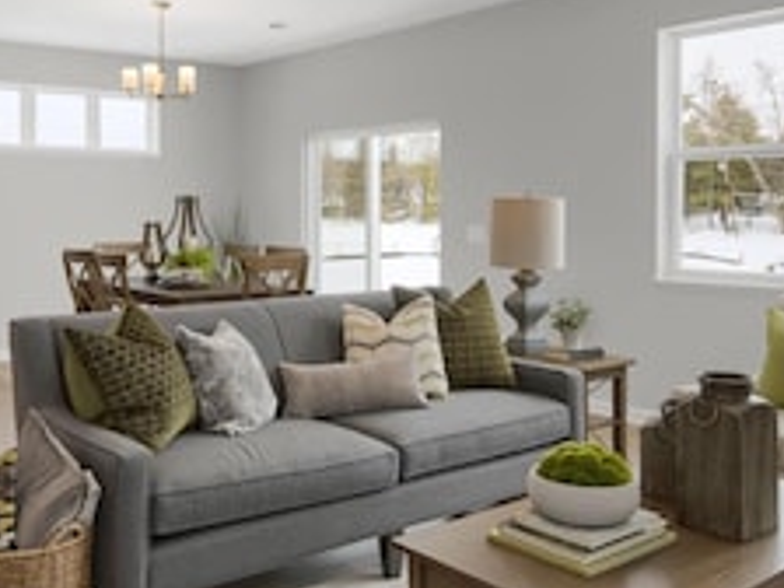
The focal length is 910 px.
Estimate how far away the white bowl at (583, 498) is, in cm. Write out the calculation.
Opposite edges: (527, 493), (640, 506)
Physical size ≈ 26.8 cm
Apparent size = sqrt((640 - 527)^2 + (506 - 493)^2) = 114 px
Distance = focal length * physical size / apparent size = 910 * 26.8 / 114 = 213.9 cm
